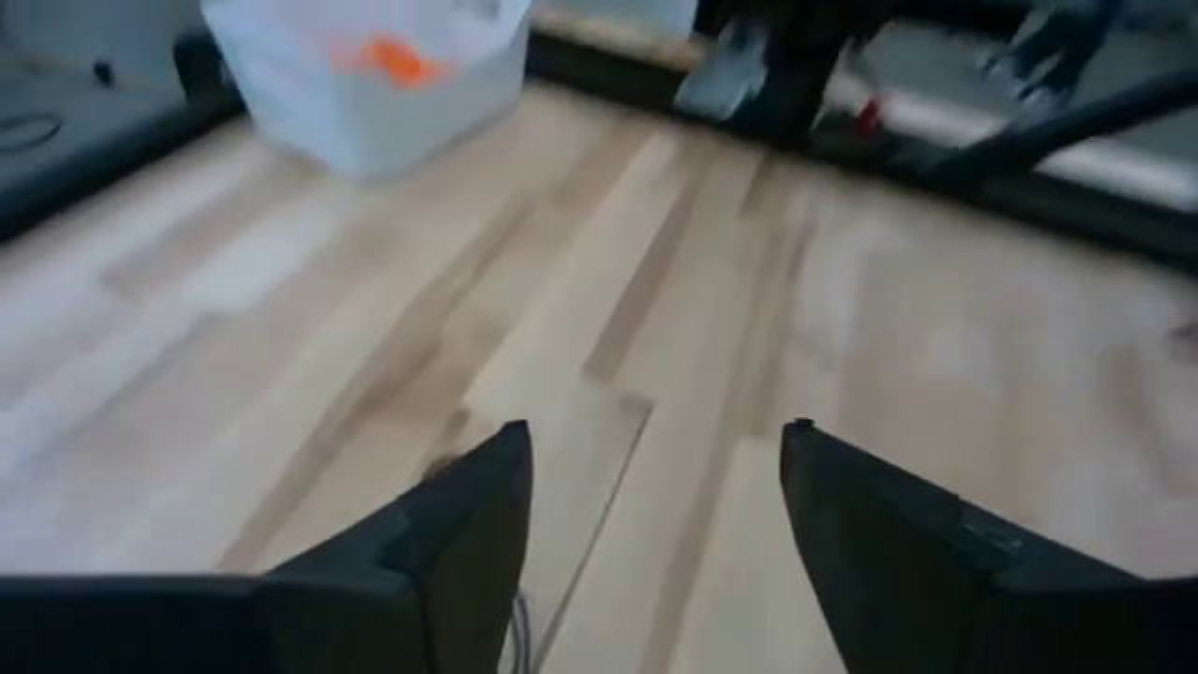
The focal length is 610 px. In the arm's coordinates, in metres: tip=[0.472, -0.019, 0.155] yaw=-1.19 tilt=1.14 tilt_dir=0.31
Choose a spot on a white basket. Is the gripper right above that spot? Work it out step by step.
White basket: pixel (367, 124)
Spot straight below the gripper: below the picture
Error right in the picture ≈ -0.144 m
Error up in the picture ≈ 0.295 m
Picture right, in the arm's axes = (cos(yaw), sin(yaw)) = (cos(-1.19), sin(-1.19)) = (0.372, -0.928)
Picture up, in the arm's axes = (-sin(yaw), cos(yaw)) = (0.928, 0.372)
Move = error right × picture right + error up × picture up = -0.144 × (0.372, -0.928) + 0.295 × (0.928, 0.372) = (0.220, 0.243) m
Goal = tip + move = (0.472, -0.019) + (0.220, 0.243) = (0.692, 0.224) m
Length of the move = √(0.220² + 0.243²) = 0.328 m
Lined up (within 0.02 m)? 0.328 ≥ 0.02, so no
